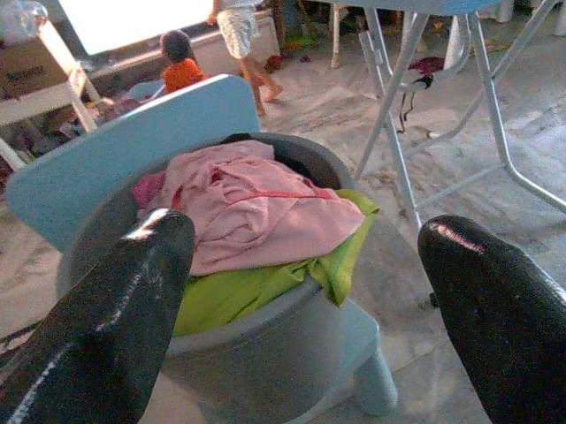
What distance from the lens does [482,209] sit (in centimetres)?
105.4

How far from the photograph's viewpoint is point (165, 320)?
0.081 meters

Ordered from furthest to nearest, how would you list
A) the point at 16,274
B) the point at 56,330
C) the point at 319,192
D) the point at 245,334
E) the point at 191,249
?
the point at 16,274
the point at 319,192
the point at 245,334
the point at 191,249
the point at 56,330

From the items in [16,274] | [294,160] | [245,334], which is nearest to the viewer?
[245,334]

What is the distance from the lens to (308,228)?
296 mm

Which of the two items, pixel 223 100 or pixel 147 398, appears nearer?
pixel 147 398

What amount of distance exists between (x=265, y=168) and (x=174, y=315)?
0.285 m

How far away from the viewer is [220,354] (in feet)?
0.871

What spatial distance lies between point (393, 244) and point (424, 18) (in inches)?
23.45

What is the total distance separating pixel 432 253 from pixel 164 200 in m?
0.397

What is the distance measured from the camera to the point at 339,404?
752 mm

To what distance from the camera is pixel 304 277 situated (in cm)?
28.0

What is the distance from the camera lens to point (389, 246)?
3.339 feet

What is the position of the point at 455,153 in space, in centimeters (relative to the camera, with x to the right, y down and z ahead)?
(61.0, -21.4, 127.5)

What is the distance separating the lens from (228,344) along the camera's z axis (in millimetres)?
255

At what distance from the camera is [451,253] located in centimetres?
8.5

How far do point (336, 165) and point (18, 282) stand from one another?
50.61 inches

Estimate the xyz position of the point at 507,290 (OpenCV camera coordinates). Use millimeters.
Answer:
(41, 14, 66)

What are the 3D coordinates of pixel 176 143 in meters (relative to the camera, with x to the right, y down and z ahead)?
(-0.161, -0.102, 0.526)

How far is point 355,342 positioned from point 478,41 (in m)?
0.802

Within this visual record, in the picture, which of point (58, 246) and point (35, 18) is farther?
point (35, 18)

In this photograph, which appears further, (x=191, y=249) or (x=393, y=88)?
(x=393, y=88)
